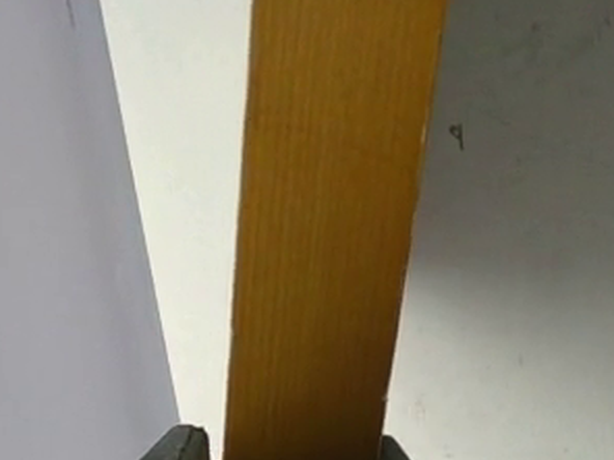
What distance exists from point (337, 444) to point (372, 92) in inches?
1.72

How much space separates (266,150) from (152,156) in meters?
0.484

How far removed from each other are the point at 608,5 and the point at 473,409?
0.170 m

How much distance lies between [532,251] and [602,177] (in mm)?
42

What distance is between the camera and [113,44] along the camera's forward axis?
59.6cm

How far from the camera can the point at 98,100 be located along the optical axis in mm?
620

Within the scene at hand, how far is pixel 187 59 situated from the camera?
1.729 feet

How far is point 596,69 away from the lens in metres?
0.320

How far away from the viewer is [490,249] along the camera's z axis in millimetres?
365

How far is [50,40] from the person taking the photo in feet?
2.032

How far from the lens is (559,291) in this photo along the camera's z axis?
1.121 ft

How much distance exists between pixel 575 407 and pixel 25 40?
43.6 centimetres

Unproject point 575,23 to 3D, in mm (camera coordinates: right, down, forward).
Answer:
(95, -71, 325)

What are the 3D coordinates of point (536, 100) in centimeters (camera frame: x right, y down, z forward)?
(8.6, -4.7, 34.2)

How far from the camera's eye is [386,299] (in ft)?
0.347

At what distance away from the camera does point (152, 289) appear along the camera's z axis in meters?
0.597

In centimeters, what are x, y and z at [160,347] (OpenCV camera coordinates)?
(-9.8, 8.0, 60.3)
